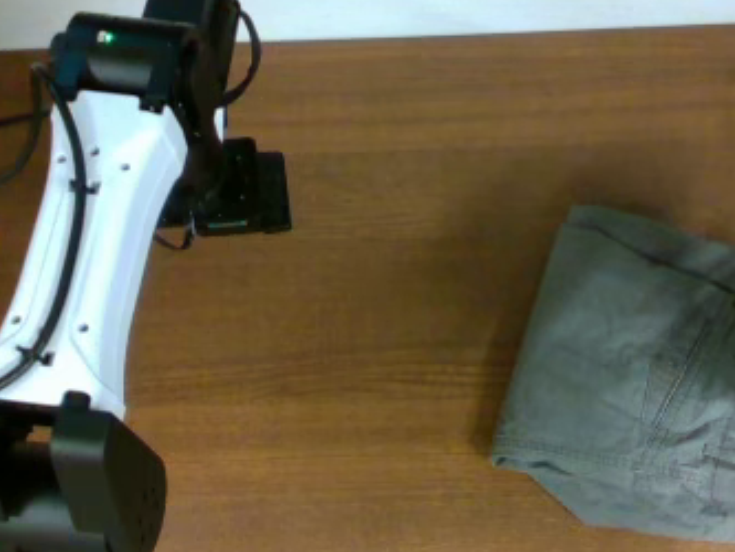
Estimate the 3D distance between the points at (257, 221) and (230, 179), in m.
0.04
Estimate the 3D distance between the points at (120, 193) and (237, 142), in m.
0.23
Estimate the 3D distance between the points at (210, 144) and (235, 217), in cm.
8.5
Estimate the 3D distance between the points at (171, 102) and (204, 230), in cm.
19.4
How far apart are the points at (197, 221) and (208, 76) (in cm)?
15.6
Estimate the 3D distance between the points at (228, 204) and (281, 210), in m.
0.04
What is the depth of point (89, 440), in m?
0.48
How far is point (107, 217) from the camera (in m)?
0.53
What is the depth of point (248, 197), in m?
0.74
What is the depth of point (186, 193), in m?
0.69
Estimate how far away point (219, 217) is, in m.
0.73
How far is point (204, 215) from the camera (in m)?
0.73
